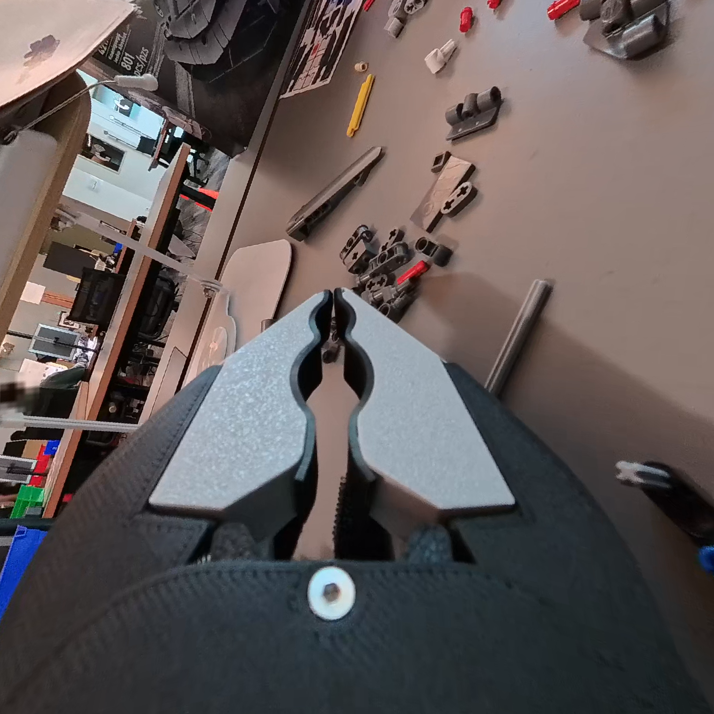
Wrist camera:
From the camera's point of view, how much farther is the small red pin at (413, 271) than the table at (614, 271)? approximately 2.2 inches
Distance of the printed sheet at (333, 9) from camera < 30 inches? yes
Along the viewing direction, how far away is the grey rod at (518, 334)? approximately 4.7 inches
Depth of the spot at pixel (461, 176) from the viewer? approximately 6.1 inches
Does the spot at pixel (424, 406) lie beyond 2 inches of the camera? yes
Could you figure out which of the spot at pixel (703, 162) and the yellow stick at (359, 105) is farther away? the yellow stick at (359, 105)
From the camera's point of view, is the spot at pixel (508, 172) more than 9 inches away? no
